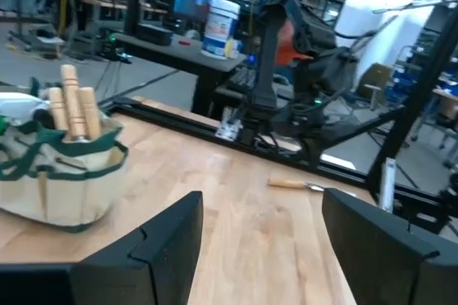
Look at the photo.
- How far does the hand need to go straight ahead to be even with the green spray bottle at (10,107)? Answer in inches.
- Around 8.8 inches to go.
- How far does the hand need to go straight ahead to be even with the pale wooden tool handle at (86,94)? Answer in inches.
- Around 10.3 inches to go.
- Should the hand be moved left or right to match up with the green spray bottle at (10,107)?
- Left, judging by the image.
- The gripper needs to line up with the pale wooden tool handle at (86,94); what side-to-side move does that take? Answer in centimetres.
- It's 19.7 centimetres left.
